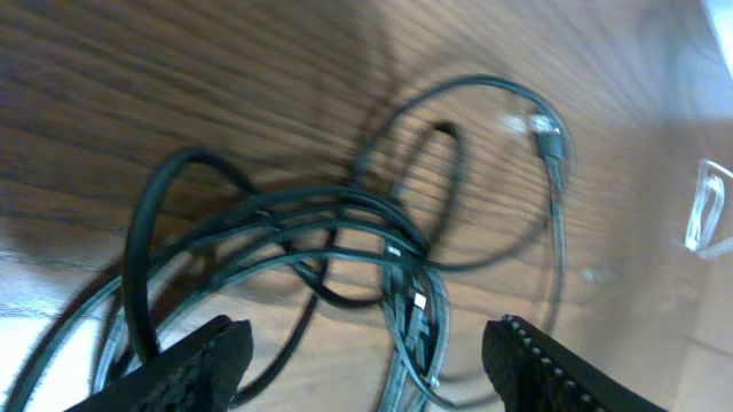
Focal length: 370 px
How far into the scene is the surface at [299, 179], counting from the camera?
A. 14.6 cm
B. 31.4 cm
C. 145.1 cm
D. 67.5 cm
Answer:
A
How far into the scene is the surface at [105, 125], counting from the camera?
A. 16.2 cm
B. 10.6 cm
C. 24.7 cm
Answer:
B
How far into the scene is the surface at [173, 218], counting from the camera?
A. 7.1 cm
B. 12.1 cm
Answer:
B
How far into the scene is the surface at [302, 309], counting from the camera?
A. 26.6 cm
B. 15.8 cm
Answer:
B
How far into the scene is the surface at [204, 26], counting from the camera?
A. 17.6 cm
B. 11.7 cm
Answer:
B
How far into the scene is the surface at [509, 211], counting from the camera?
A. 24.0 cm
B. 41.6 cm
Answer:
A
